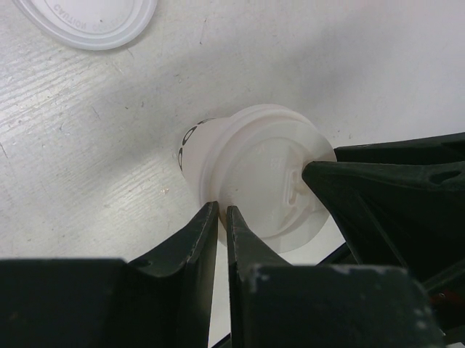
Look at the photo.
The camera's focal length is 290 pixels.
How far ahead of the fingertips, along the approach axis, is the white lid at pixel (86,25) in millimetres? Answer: 123 mm
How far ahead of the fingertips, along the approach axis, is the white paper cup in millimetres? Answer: 18 mm
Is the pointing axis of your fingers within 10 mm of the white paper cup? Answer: No
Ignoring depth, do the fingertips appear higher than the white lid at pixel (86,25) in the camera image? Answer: No
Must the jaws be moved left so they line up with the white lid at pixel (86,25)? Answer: Yes
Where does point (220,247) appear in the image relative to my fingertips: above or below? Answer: Below
